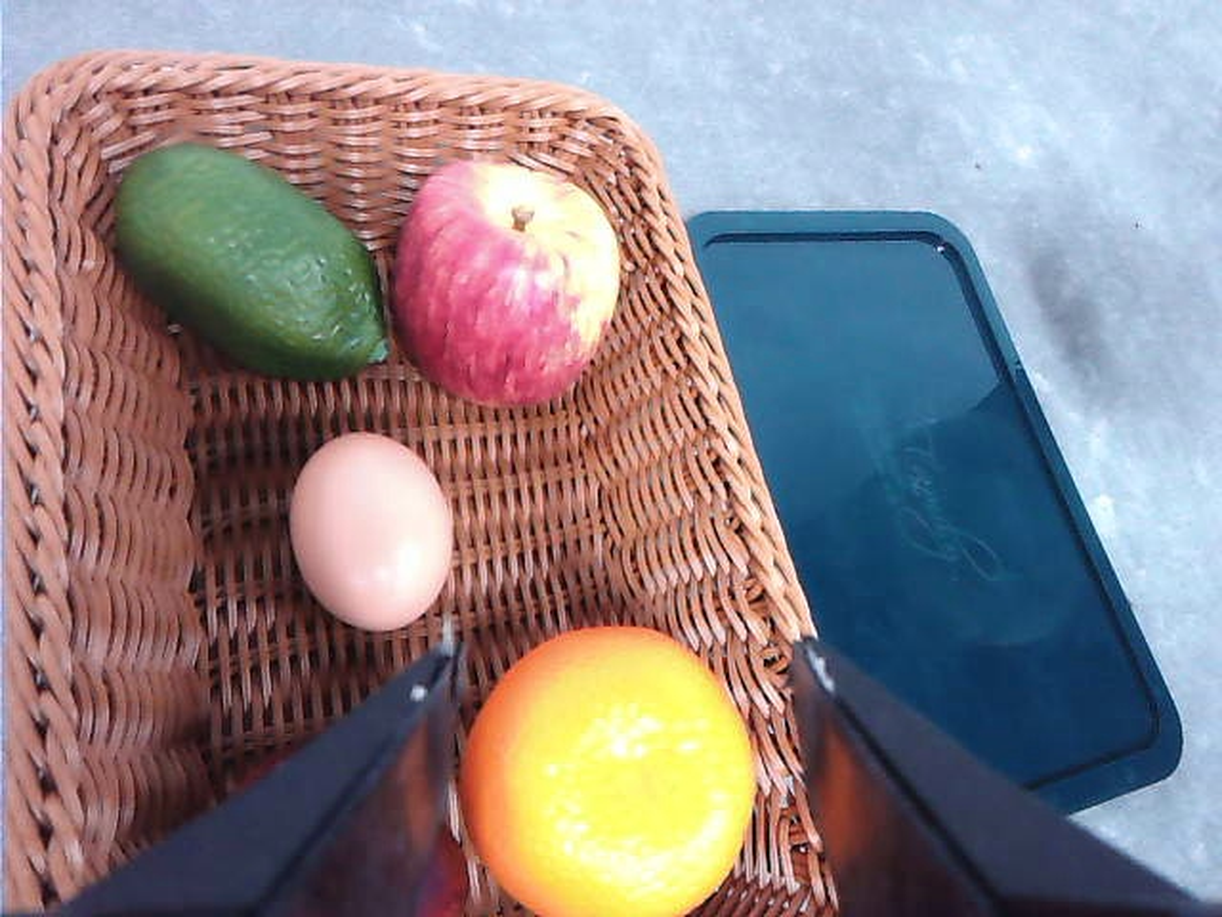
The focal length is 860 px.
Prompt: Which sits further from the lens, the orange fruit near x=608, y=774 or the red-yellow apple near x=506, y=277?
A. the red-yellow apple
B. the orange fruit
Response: A

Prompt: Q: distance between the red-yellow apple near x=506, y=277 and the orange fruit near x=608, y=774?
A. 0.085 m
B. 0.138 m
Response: B

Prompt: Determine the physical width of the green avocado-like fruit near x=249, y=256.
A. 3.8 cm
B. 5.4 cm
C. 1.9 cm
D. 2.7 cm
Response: B

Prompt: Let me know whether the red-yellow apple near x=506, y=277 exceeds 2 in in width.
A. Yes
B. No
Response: A

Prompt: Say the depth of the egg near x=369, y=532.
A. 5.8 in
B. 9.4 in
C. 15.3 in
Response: B

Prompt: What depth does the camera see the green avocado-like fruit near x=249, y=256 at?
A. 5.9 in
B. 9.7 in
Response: B

